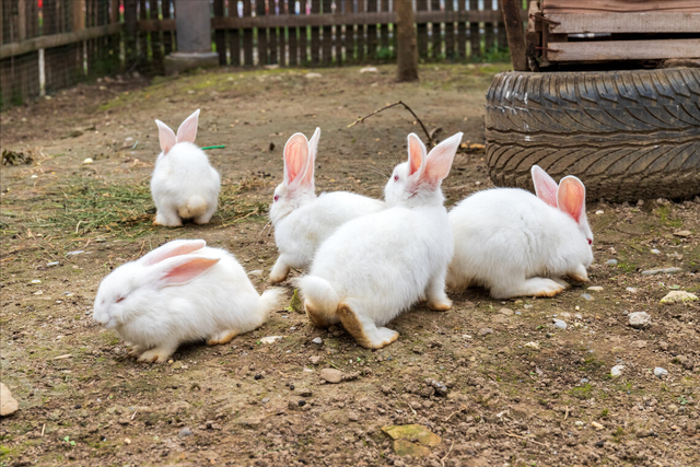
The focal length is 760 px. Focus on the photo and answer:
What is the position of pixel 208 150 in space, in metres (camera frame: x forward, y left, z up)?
(7.59, 1.42, 0.83)

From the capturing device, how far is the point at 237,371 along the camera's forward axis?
310 cm

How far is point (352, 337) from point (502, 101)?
2.35m

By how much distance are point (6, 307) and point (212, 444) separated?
73.7 inches

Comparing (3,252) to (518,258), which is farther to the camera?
(3,252)

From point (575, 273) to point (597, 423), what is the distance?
1331mm

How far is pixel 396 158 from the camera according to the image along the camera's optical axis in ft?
21.7

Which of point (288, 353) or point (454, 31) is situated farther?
point (454, 31)

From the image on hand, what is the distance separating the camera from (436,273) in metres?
3.52

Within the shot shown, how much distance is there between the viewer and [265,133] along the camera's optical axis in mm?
8227

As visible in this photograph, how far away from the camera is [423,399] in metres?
2.86

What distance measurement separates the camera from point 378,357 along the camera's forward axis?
314 cm

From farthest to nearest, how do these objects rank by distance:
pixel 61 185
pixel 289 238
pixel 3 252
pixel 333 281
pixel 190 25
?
pixel 190 25 → pixel 61 185 → pixel 3 252 → pixel 289 238 → pixel 333 281

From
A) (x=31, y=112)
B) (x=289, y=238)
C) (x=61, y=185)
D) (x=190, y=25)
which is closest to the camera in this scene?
(x=289, y=238)

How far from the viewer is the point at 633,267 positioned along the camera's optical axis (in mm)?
4164

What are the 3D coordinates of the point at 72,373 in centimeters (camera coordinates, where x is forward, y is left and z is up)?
(314, 115, -58)

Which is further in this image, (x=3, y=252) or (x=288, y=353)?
(x=3, y=252)

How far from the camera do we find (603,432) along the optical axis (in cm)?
268

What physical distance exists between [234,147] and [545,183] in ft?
14.1

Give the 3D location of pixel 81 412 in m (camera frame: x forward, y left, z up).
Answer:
(2.82, 1.00, -0.67)

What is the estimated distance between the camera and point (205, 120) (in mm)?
9031

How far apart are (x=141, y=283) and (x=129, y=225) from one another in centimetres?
218

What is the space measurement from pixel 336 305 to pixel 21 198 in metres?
3.83
